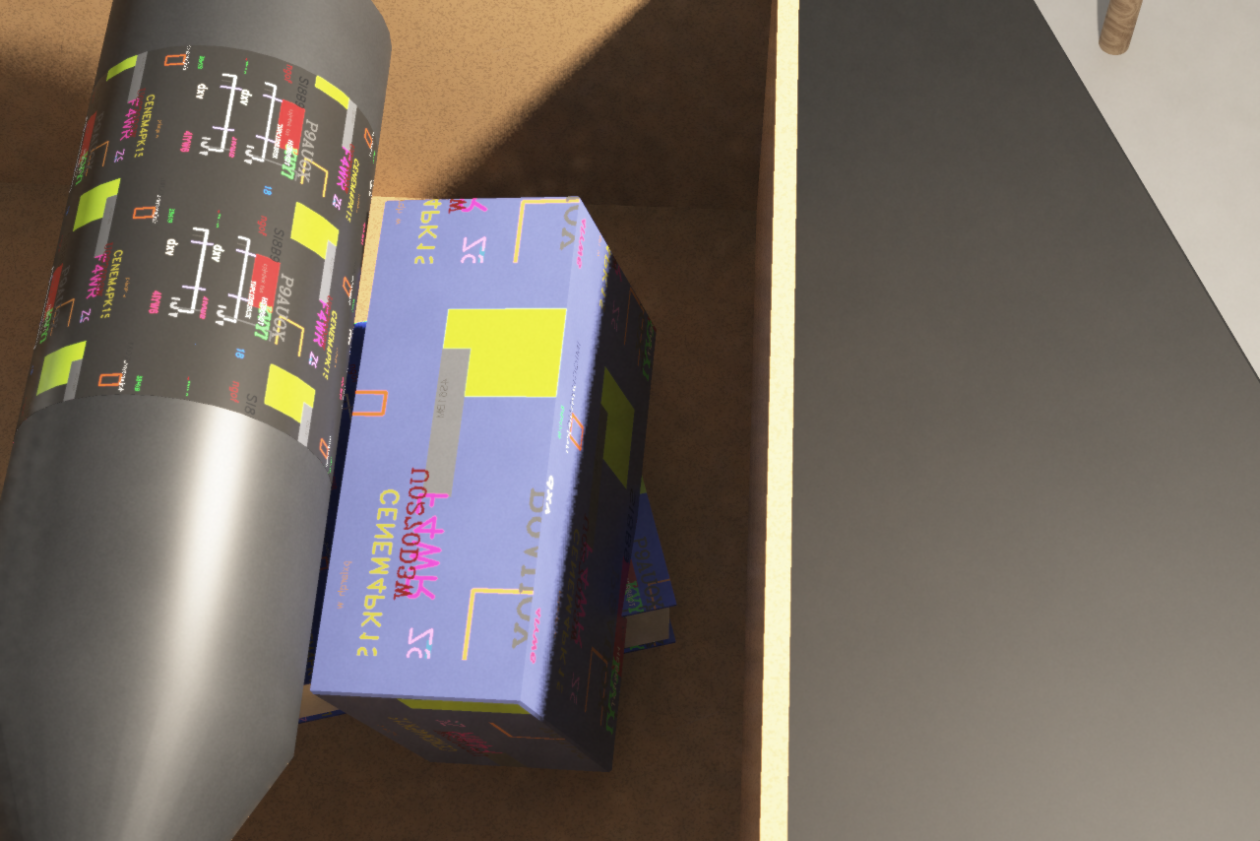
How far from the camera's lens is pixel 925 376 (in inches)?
27.93

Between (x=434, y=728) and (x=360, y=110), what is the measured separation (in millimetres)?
185

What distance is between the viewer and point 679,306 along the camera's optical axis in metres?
0.723

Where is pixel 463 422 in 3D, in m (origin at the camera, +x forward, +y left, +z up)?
(0.561, 0.047, -0.001)

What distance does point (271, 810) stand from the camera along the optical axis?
24.60 inches

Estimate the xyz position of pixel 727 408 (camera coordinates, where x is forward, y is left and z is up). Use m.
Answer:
(0.700, -0.034, 0.004)

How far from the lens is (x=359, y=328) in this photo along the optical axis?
0.684m

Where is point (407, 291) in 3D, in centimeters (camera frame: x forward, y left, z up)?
(58.0, 6.5, 3.8)

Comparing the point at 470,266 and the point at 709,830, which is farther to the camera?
the point at 709,830

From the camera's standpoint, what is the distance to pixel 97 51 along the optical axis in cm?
68.8

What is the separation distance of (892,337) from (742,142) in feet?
0.290

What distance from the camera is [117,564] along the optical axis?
1.631 feet

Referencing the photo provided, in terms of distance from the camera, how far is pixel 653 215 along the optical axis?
29.29 inches

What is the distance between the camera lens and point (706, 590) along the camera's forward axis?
0.663 meters

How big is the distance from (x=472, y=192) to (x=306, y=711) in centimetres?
21.3

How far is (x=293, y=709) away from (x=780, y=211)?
0.185 metres

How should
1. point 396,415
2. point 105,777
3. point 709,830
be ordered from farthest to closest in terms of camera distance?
point 709,830, point 396,415, point 105,777

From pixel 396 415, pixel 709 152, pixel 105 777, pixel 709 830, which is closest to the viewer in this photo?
pixel 105 777

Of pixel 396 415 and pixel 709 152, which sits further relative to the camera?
pixel 709 152

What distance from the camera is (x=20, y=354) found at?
715 millimetres

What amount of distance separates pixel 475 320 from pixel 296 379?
2.26 inches

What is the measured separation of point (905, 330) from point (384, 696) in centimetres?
26.8

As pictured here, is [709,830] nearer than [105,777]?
No
